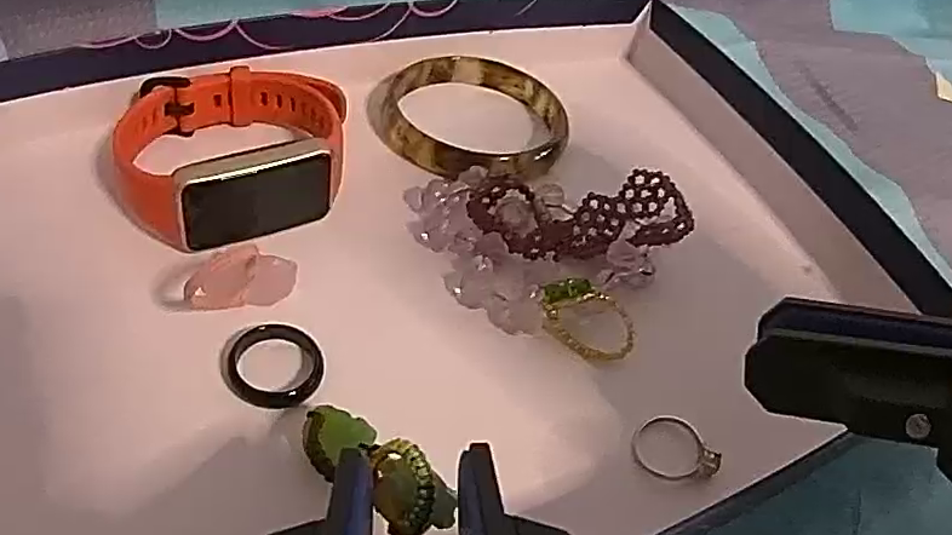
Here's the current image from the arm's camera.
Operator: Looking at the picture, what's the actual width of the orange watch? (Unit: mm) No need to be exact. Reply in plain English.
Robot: I'd estimate 61 mm.
